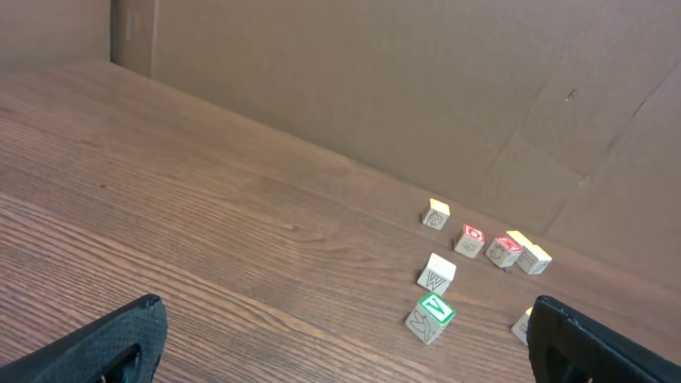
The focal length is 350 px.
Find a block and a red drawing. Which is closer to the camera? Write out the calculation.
Block: pixel (429, 319), depth ≈ 31.3 cm
Red drawing: pixel (471, 232), depth ≈ 47.7 cm
Compare the depths: 31.3 < 47.7
Closer to the camera: block
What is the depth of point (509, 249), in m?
0.471
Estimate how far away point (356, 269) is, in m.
0.378
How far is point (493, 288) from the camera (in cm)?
43.4
